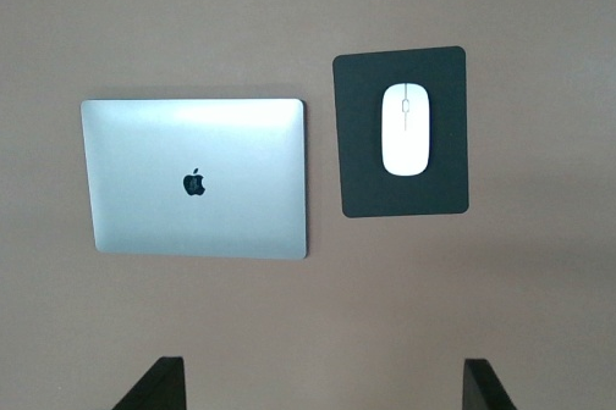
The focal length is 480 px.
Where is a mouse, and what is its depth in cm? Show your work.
Position in the image: (406, 129)
Endpoints: (405, 83), (405, 175)
Size in the image = 175 − 83 = 92 px
Real size ≈ 11.4 cm
Distance from the camera = focal length × real size / size in the image = 480 × 11.4 / 92 = 59.5 cm
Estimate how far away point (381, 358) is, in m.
0.667
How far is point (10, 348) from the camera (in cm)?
72.4
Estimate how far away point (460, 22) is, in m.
0.572
